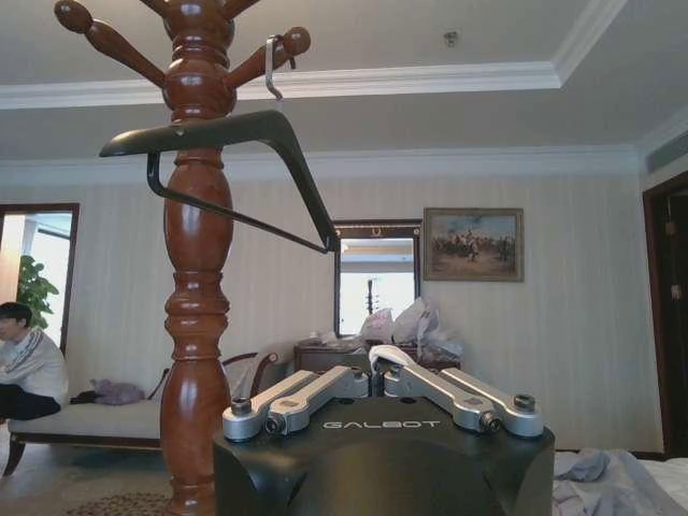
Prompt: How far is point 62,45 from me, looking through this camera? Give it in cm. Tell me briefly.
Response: Approximately 243 centimetres.

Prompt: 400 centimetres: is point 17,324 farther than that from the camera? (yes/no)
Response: no

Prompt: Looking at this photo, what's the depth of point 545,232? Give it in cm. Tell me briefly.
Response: About 346 centimetres from the camera.

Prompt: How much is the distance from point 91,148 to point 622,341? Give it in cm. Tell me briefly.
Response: About 461 centimetres, straight-line.

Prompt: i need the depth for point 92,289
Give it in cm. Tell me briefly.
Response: 371 centimetres from the camera.

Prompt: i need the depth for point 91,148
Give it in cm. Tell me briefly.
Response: 356 centimetres.

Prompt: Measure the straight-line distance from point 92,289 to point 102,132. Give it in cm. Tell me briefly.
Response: It comes to 137 centimetres.

